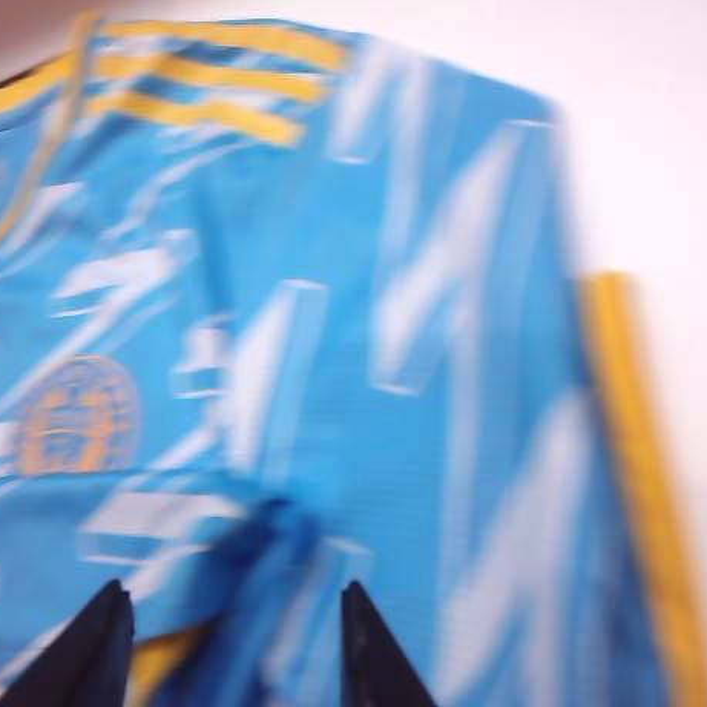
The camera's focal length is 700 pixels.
Question: Tell me how far into the scene the jersey seen at x=243, y=266 sits, measured from the camera. (Unit: millimeters) Roughly is fine. Digits only.
Answer: 272

